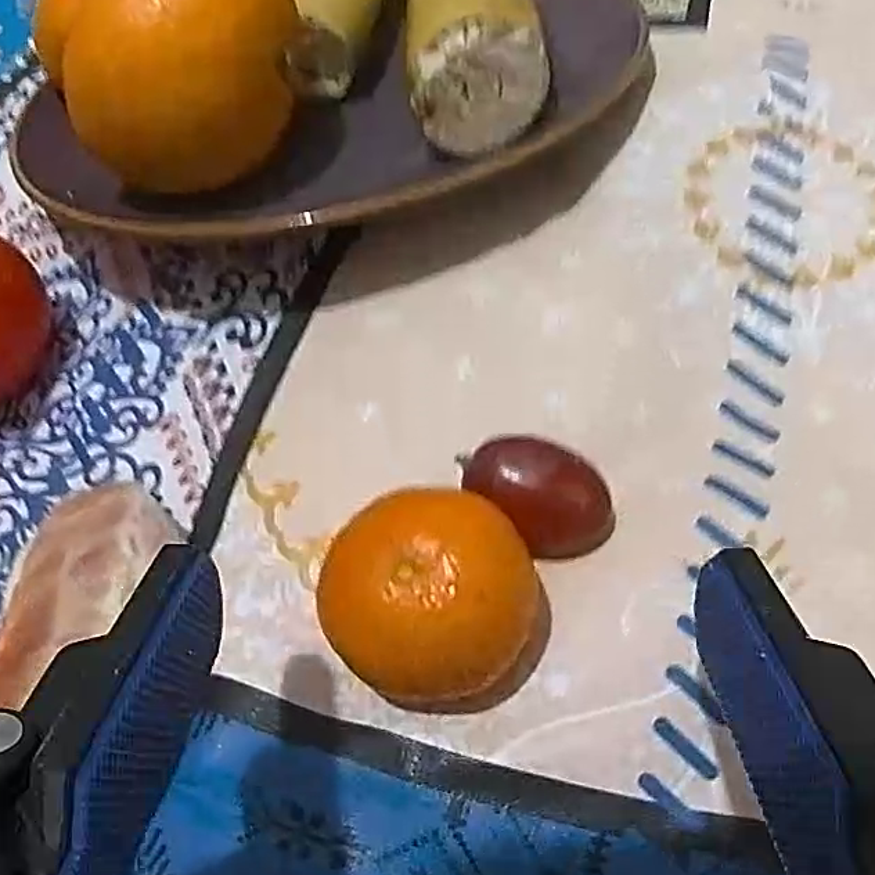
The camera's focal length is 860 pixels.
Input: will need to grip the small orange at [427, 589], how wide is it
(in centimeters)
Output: About 3.6 cm, judging by the image.
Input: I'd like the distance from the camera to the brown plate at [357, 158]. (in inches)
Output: Roughly 8.6 in from the viewpoint.
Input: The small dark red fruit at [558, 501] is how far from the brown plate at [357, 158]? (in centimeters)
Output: About 11.2 cm.
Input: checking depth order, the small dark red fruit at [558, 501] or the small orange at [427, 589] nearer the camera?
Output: The small orange is closest.
